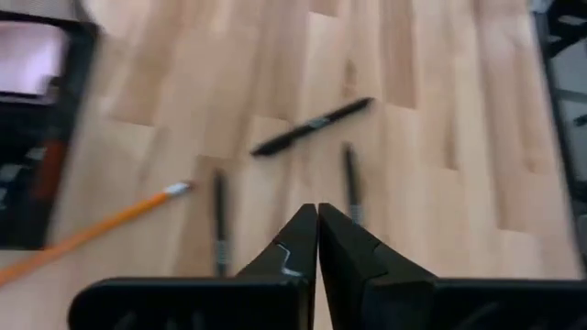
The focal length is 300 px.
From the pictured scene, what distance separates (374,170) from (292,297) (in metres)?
0.274

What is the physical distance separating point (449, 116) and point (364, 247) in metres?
0.318

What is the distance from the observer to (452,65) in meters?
0.360

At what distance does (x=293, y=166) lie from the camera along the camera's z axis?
0.921ft

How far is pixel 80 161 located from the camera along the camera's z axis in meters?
0.245

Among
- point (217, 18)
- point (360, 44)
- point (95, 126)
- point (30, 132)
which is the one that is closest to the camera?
point (30, 132)

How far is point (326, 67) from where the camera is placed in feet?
1.056

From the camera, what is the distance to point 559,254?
310mm

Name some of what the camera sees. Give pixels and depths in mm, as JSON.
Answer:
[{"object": "orange pencil", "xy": [96, 230], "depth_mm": 230}]

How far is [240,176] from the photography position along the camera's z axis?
0.268 m

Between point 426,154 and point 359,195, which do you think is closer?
point 359,195

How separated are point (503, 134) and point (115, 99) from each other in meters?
0.414

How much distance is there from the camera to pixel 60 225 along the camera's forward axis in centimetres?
22.8

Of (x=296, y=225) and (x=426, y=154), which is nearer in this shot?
(x=296, y=225)

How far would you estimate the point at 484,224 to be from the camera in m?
0.303

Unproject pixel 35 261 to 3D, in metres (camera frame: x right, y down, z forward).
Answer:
(-0.193, 0.070, 0.218)

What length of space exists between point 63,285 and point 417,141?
1.110 ft

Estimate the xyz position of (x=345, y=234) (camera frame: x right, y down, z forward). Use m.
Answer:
(0.013, 0.017, 0.078)
